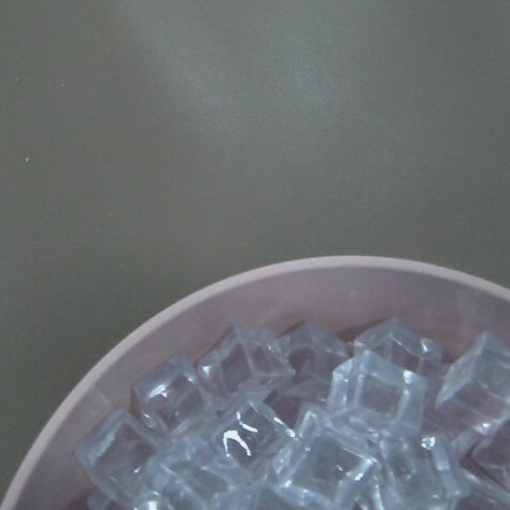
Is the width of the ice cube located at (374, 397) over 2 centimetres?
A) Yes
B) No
A)
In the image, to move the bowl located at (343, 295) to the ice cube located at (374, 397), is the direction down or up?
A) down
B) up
A)
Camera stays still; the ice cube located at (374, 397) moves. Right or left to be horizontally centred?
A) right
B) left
B)
